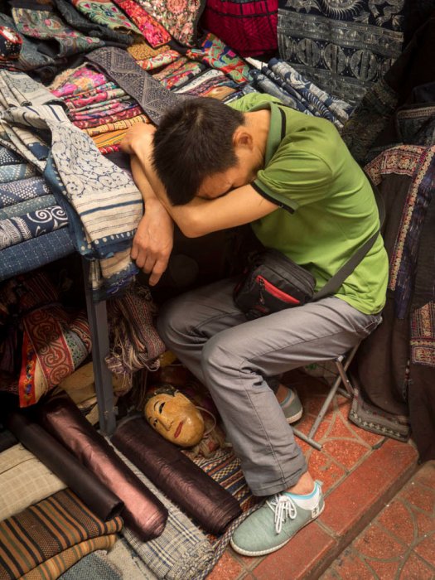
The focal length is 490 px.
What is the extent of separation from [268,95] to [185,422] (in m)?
1.11

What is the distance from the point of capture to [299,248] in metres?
1.52

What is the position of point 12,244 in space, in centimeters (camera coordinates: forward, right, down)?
(107, -45, -10)

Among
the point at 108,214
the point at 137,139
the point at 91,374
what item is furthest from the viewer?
the point at 91,374

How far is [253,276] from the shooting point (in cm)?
147

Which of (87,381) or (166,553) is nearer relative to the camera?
(166,553)

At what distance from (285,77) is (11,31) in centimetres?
89

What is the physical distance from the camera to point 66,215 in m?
1.15

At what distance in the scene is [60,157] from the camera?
1.14m

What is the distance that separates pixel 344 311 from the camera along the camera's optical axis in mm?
1509

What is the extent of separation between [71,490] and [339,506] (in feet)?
2.82

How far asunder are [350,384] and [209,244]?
2.62 ft

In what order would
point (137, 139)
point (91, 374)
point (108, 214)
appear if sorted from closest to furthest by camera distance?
point (108, 214) < point (137, 139) < point (91, 374)

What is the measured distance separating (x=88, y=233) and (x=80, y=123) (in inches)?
19.4

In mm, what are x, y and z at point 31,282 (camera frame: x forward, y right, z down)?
(1569, -597, -25)

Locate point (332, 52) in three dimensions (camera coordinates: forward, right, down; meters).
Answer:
(1.68, 0.40, -0.82)

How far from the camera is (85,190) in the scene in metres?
1.12

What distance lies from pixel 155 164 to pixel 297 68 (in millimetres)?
838

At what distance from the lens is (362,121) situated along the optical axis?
5.57 ft

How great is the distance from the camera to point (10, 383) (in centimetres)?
148

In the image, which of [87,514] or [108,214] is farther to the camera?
[87,514]

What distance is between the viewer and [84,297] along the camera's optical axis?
1.82 m

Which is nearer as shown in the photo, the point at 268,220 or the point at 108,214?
the point at 108,214
